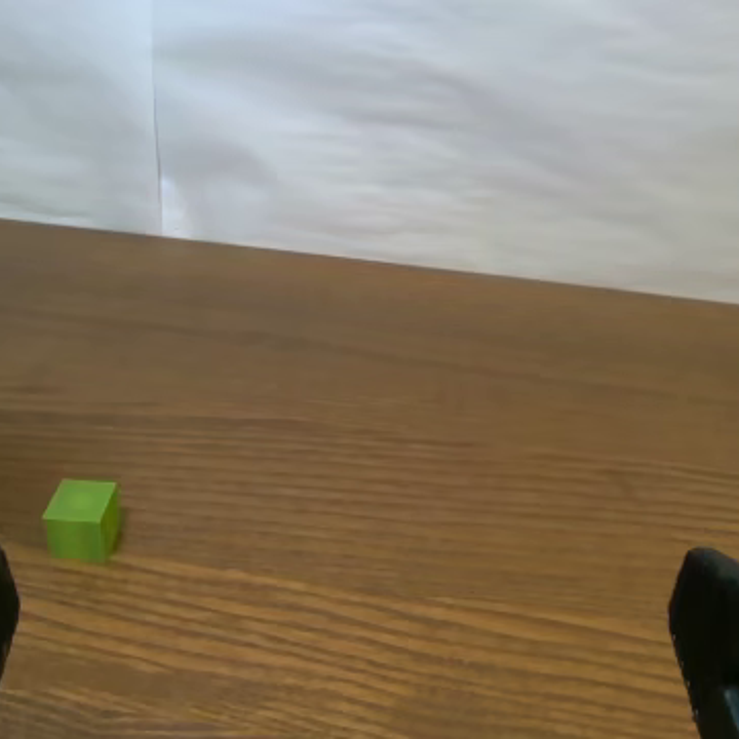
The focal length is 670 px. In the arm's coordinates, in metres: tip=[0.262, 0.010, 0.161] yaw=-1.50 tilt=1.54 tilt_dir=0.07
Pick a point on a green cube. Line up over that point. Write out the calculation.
Green cube: pixel (81, 516)
Going straight down, the gripper lands: below the image
Gap right in the image ≈ -0.111 m
Gap up in the image ≈ 0.160 m
Image right, in the arm's axes = (cos(yaw), sin(yaw)) = (cos(-1.50), sin(-1.50)) = (0.071, -0.997)
Image up, in the arm's axes = (-sin(yaw), cos(yaw)) = (0.997, 0.071)
Move = gap right × image right + gap up × image up = -0.111 × (0.071, -0.997) + 0.160 × (0.997, 0.071) = (0.152, 0.122) m
Target = tip + move = (0.262, 0.010) + (0.152, 0.122) = (0.414, 0.132) m
Distance to move = √(0.152² + 0.122²) = 0.195 m
Lined up before moving (within 0.02 m)? 0.195 ≥ 0.02, so no
